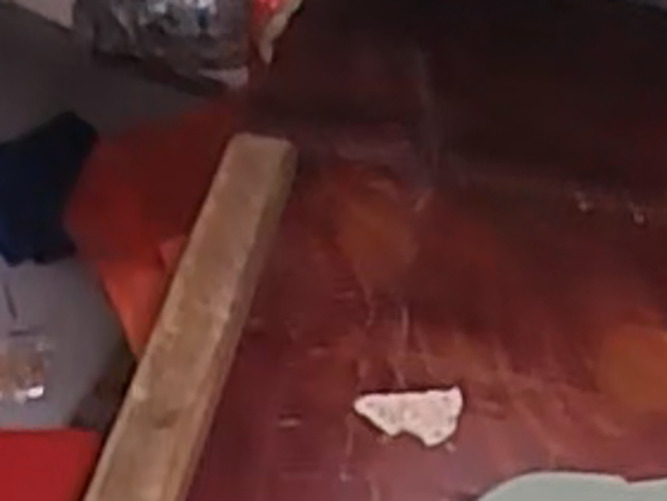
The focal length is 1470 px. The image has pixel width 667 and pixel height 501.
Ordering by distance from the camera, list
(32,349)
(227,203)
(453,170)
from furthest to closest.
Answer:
1. (32,349)
2. (453,170)
3. (227,203)

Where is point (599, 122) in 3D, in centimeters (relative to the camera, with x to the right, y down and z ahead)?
(13.9, -6.7, 76.5)

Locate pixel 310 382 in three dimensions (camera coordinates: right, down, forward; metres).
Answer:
(-0.010, 0.056, 0.625)

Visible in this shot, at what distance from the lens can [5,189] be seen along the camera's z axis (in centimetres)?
148.4

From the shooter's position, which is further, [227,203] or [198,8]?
[198,8]

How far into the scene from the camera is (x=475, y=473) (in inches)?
23.92

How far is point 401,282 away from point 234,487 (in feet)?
0.519

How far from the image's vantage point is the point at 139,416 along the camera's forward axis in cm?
57.7

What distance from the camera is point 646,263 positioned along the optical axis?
71.3 centimetres

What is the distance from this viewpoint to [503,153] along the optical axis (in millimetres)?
749

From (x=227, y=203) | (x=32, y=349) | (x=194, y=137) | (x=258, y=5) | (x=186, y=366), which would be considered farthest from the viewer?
(x=32, y=349)

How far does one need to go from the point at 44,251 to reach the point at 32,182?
71 millimetres

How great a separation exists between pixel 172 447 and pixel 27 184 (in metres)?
0.954

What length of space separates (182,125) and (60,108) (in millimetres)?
451

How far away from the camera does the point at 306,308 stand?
0.666 meters

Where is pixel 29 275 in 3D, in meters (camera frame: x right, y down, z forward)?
(-0.304, 0.025, 1.472)

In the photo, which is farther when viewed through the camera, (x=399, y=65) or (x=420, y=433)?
(x=399, y=65)

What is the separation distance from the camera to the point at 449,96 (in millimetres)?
782

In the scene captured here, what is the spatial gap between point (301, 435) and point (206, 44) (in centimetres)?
33.6

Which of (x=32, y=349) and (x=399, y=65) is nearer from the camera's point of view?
(x=399, y=65)

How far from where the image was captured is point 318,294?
2.218ft

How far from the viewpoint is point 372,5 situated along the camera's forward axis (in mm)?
828

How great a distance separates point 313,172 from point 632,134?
0.170 m
